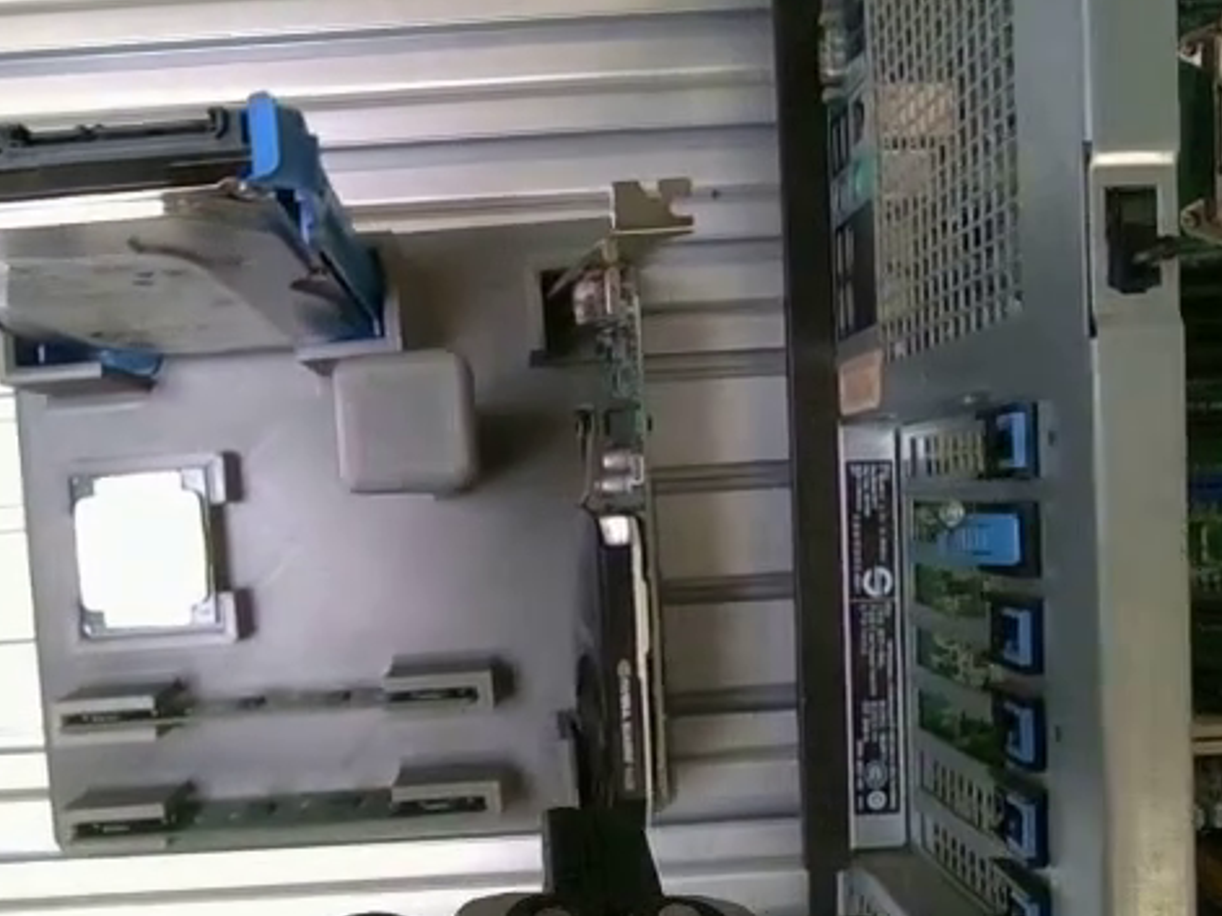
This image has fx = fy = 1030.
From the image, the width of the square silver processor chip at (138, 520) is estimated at 0.045 m.
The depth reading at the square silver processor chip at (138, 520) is 0.339 m.
